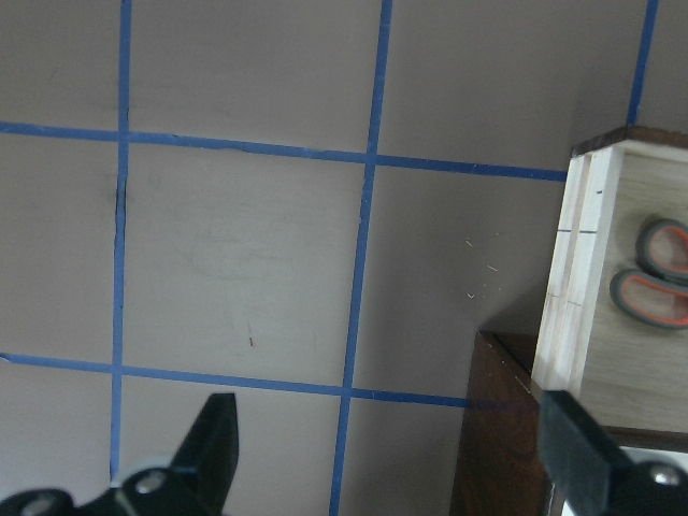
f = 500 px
From where the picture was taken, point <68, 460> is about 52 centimetres away.
The camera sees point <214, 27> at a depth of 48 centimetres.
The estimated depth of point <56, 384> from the camera is 51 centimetres.
Seen from the camera, point <110, 97> lies at a depth of 48 centimetres.
The direct distance between point <68, 460> and point <403, 76> works out to 52 centimetres.
